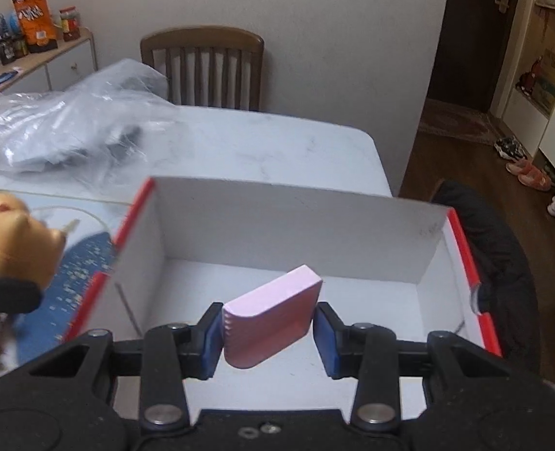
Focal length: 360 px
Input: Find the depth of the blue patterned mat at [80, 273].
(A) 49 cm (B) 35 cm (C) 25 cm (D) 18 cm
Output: B
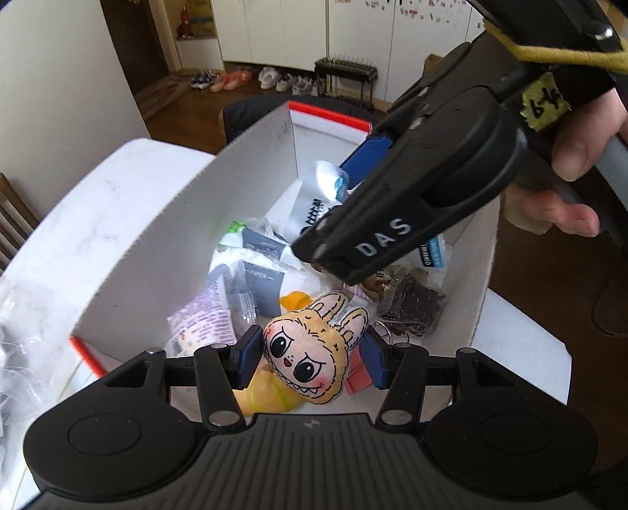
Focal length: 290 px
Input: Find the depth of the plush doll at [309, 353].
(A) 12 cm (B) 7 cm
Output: A
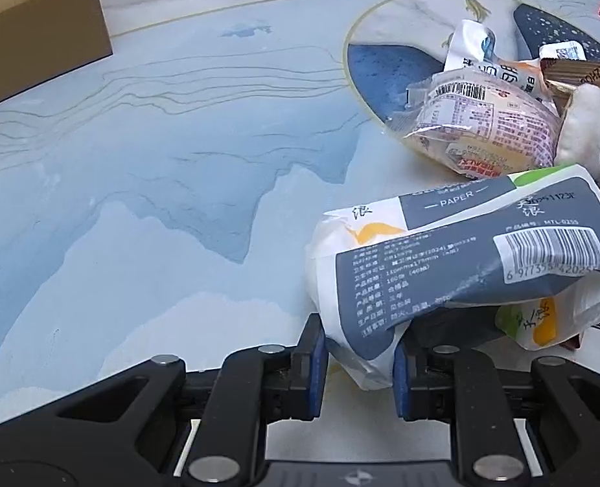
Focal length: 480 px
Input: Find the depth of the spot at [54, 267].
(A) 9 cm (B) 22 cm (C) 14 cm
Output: B
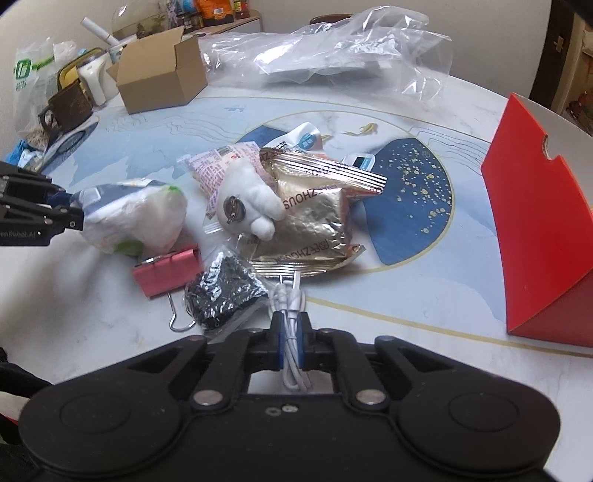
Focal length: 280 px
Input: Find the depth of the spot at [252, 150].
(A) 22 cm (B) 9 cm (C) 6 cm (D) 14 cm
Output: A
